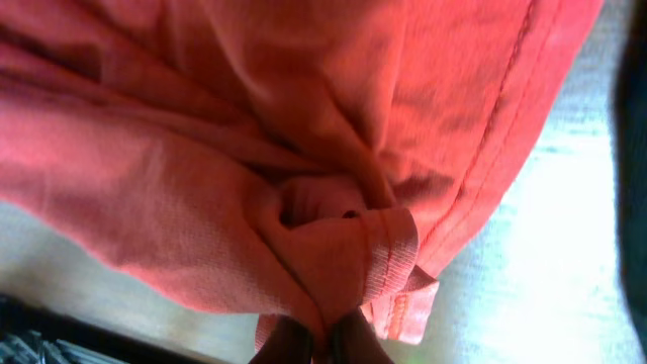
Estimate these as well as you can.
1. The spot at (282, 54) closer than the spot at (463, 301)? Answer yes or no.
Yes.
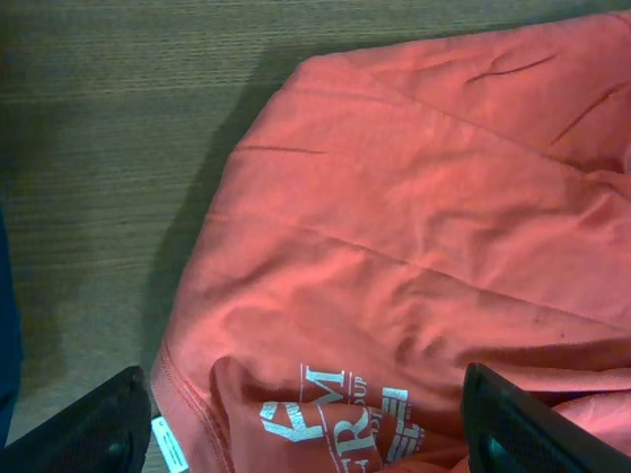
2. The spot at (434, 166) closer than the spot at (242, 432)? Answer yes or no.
No.
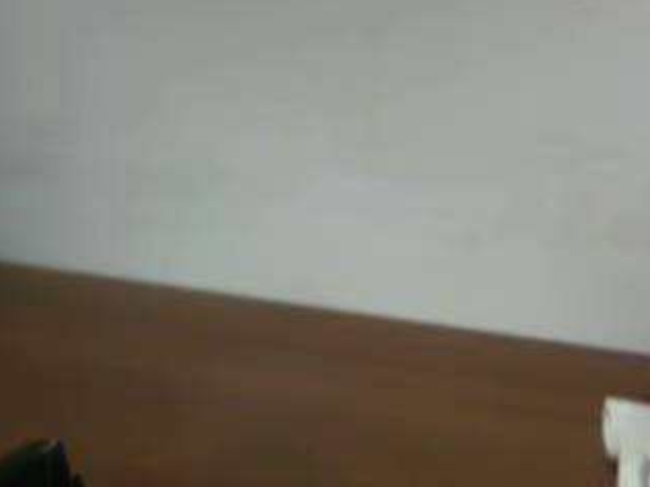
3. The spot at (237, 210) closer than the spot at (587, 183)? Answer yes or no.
No.
